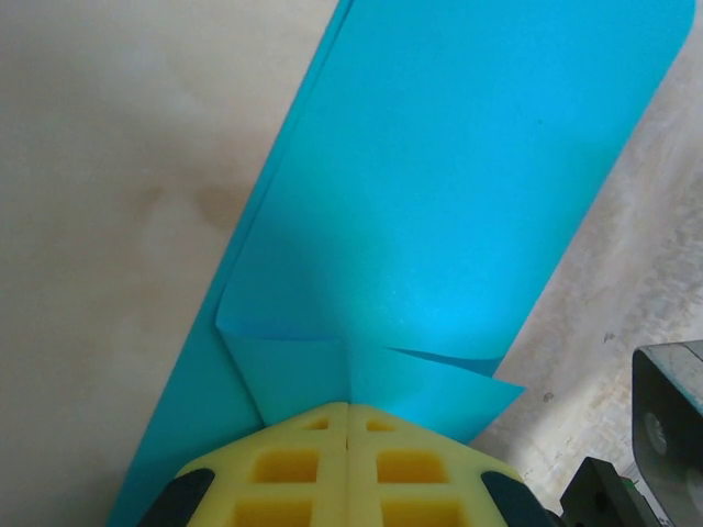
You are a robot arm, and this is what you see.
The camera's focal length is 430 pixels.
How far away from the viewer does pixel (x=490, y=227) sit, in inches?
Close to 4.1 inches.

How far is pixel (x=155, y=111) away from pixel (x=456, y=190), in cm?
Close to 6.2 centimeters.

